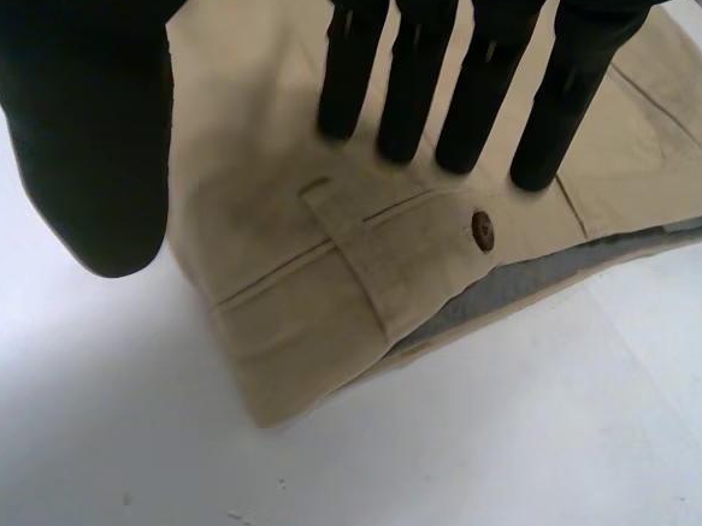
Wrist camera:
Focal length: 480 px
Do you think the spot at (596, 264) or the spot at (570, 524) is closer to the camera? Reply in plain English. -> It looks like the spot at (570, 524) is nearer.
